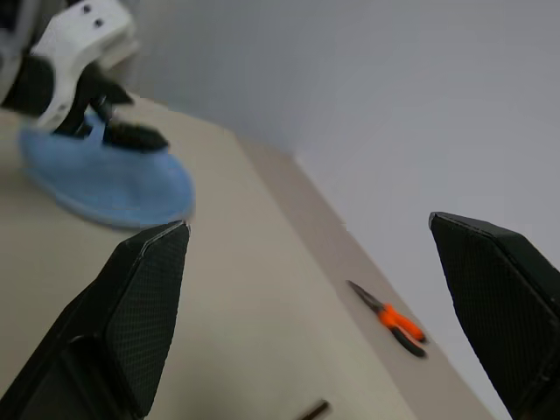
1. depth from camera for the surface at column 382, row 311
54.7 centimetres
2. Does the gap between the lens and the surface at column 522, row 337 exceed 3 centimetres?
yes
3. Along the viewing direction, how far away is the surface at column 332, row 312?
47.0 centimetres
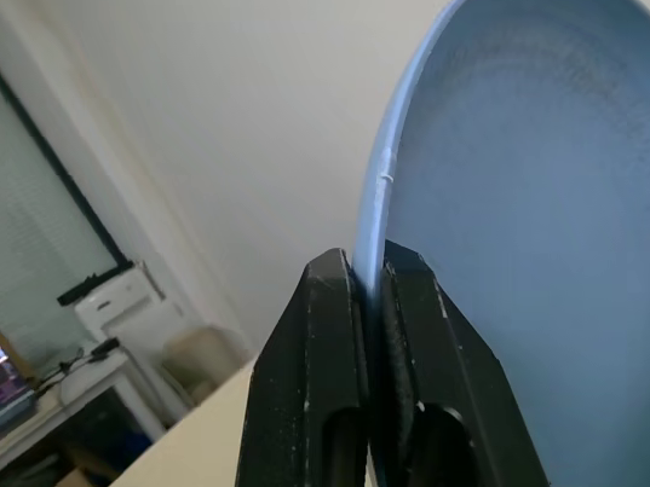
4. depth from camera for the surface at column 528, row 0
13.0 centimetres
5. Does the gap between the lens and the surface at column 517, row 242 exceed 20 centimetres?
no
6. Along the viewing direction, how far away is the surface at column 620, row 183?
17.4 centimetres
